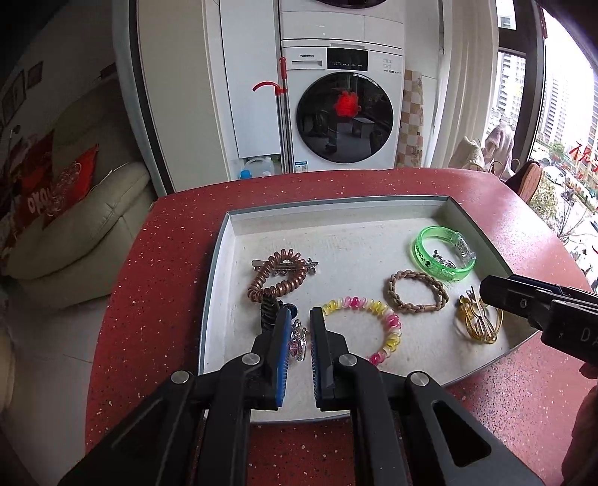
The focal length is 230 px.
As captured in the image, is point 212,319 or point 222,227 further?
point 222,227

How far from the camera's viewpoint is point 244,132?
101.8 centimetres

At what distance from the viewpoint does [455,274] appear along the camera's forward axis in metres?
0.196

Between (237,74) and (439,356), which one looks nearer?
(439,356)

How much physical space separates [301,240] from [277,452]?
209mm

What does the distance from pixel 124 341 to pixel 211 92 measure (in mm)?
793

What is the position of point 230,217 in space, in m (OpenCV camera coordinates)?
(-0.080, -0.043, 0.248)

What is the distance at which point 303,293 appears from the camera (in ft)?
0.680

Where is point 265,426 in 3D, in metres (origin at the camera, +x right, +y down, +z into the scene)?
(-0.026, 0.121, 0.130)

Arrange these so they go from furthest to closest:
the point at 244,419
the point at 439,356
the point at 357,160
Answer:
the point at 357,160 > the point at 439,356 > the point at 244,419

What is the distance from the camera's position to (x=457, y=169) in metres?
0.398

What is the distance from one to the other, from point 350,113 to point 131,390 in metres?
1.220

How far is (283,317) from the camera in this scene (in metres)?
0.111

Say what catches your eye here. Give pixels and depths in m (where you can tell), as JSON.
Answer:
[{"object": "green bangle", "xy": [443, 254]}, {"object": "cream sofa", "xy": [82, 224]}, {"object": "copper coil tie", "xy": [275, 280]}, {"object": "red-handled mop", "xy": [280, 94], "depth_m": 0.714}, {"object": "small clear-pink charm", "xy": [297, 342]}, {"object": "braided tan band", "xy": [417, 292]}]

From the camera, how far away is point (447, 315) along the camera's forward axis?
6.98 inches

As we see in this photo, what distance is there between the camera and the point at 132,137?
797mm

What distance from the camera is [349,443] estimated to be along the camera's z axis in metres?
0.118

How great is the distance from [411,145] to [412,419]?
142.0 centimetres
